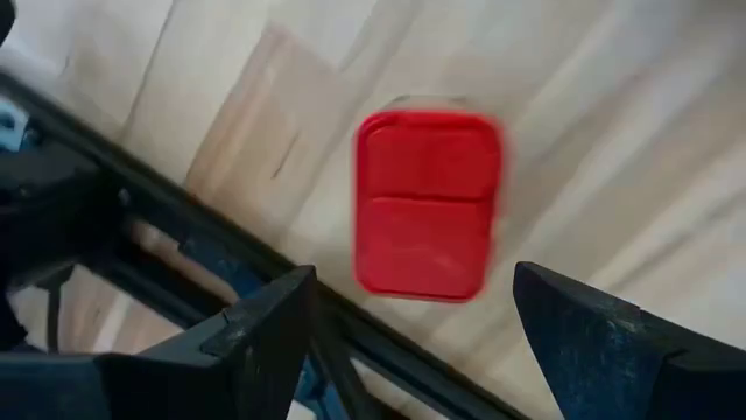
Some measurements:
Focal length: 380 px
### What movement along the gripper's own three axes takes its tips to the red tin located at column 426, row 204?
Right: 0.007 m, then up: 0.014 m, then forward: 0.026 m.

